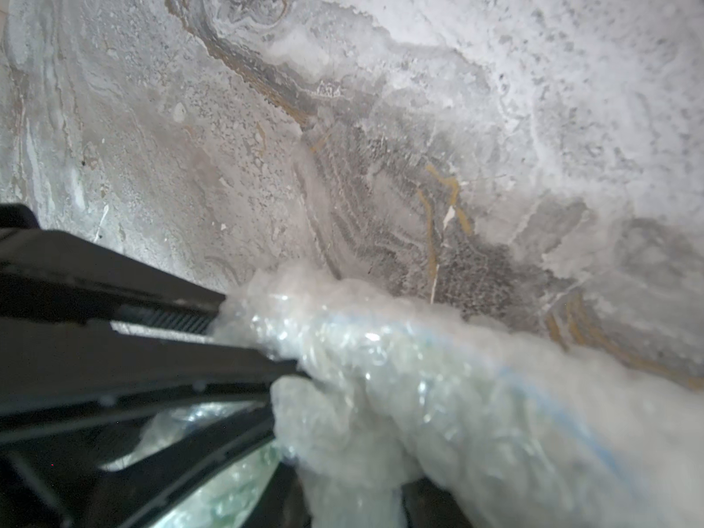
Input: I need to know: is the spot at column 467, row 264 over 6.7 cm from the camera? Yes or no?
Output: yes
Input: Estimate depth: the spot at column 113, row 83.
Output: approximately 19.4 cm
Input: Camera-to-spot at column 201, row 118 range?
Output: approximately 15.9 cm
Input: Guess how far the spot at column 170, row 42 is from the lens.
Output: approximately 17.0 cm
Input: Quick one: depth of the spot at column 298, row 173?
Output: approximately 13.3 cm
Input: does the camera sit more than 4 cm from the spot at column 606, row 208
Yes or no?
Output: yes
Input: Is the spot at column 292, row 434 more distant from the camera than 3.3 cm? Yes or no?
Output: yes
